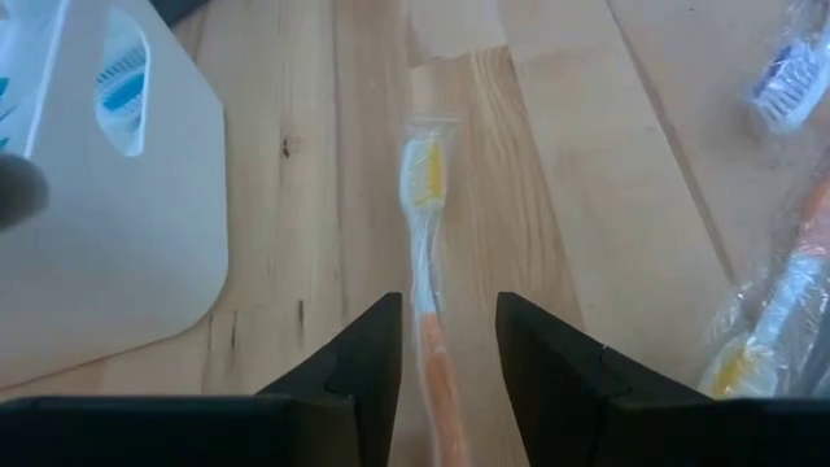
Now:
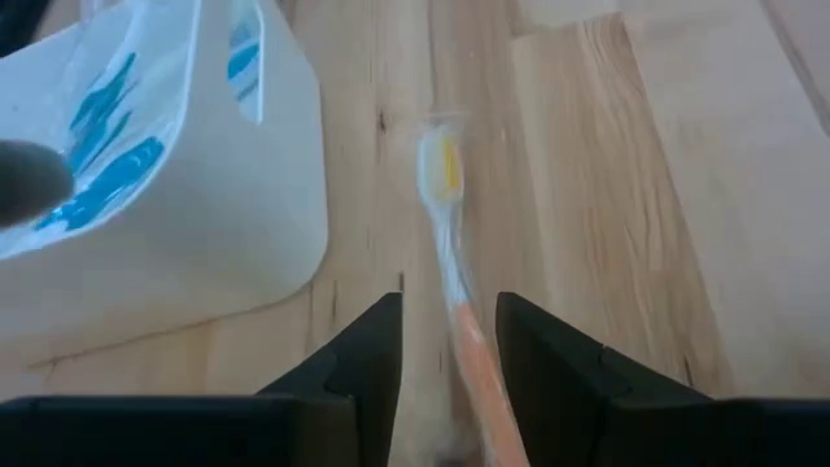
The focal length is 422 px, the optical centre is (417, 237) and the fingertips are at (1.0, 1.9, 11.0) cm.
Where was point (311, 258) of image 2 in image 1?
[212, 287]
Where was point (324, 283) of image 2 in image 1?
[224, 314]
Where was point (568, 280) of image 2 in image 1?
[458, 300]
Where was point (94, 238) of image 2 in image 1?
out of view
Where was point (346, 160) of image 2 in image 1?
[250, 185]
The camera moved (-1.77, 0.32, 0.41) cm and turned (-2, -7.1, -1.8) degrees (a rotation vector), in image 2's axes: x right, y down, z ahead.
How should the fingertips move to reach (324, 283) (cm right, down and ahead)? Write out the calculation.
Same point in image 1: (224, 314)
Lens distortion: small
With the camera's turn undone = (224, 314) rotated by (2, 7.1, 1.8) degrees = (283, 291)
Disparity in x = 283 - 324 = -41 px
Pixels from centre = 283 - 417 = -134 px
Depth = (focal length · move right - pixels from centre · move ahead) / disparity = (422 · (-1.77) - (-134) · 0.41) / (-41) = (-746.94 - (-54.94)) / (-41) = -692 / (-41) = 16.9 cm
Right of the camera = (x - centre x) · depth / focal length = (324 - 417) · 16.9 / 422 = -3.7 cm
Down from the camera = (y - centre y) · depth / focal length = (283 - 237) · 16.9 / 422 = 1.8 cm
Offset = (right, down, depth) - fingertips = (-3.7, 1.8, 16.9) - (1.0, 1.9, 11.0) = (-4.7, -0.1, 5.9) cm
Would closing now pinch that exact spot? no
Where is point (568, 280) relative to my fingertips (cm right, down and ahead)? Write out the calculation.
Same point in image 1: (458, 300)
Lens distortion: small
With the camera's turn undone = (458, 300) rotated by (2, 7.1, 1.8) degrees = (510, 288)
Disparity in x = 510 - 568 = -58 px
Pixels from centre = 510 - 417 = 93 px
Depth = (focal length · move right - pixels from centre · move ahead) / disparity = (422 · (-1.77) - 93 · 0.41) / (-58) = (-746.94 - 38.13) / (-58) = -785.07 / (-58) = 13.5 cm
Right of the camera = (x - centre x) · depth / focal length = (568 - 417) · 13.5 / 422 = 4.8 cm
Down from the camera = (y - centre y) · depth / focal length = (280 - 237) · 13.5 / 422 = 1.4 cm
Offset = (right, down, depth) - fingertips = (4.8, 1.4, 13.5) - (1.0, 1.9, 11.0) = (3.8, -0.5, 2.5) cm
Would closing now pinch that exact spot? no
